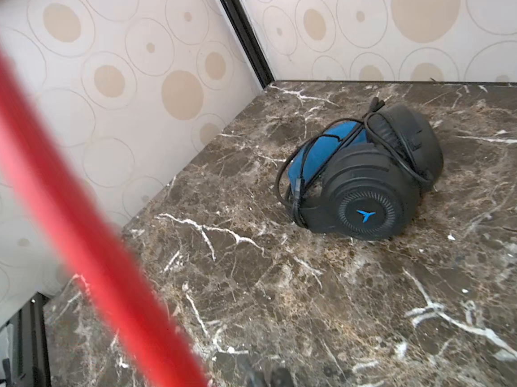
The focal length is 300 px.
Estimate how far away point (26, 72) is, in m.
0.545
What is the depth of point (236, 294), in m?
0.394
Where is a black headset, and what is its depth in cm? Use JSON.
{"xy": [367, 180], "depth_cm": 29.0}
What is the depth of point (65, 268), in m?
0.673
